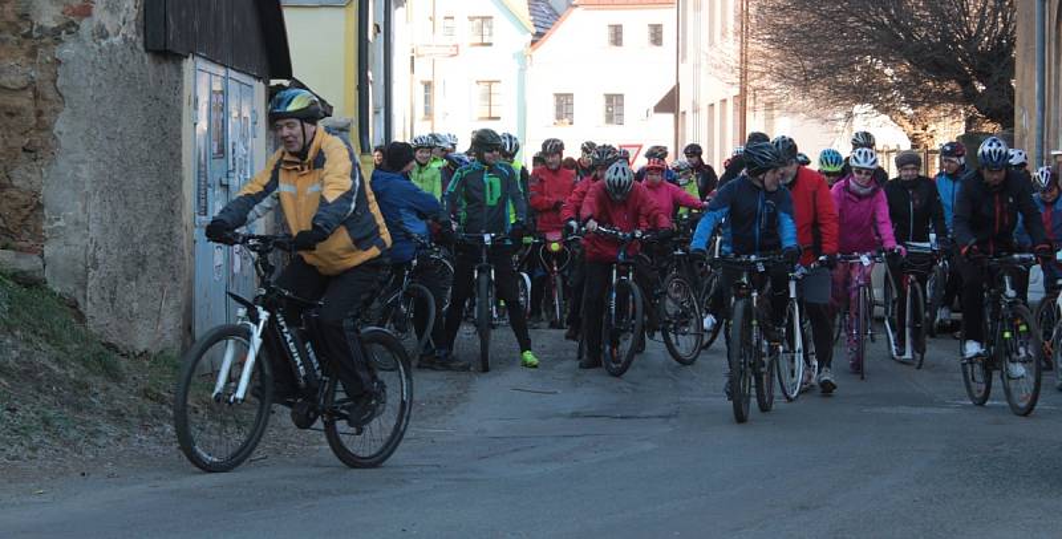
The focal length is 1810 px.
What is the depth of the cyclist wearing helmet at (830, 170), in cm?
1620.3
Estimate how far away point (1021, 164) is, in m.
16.297
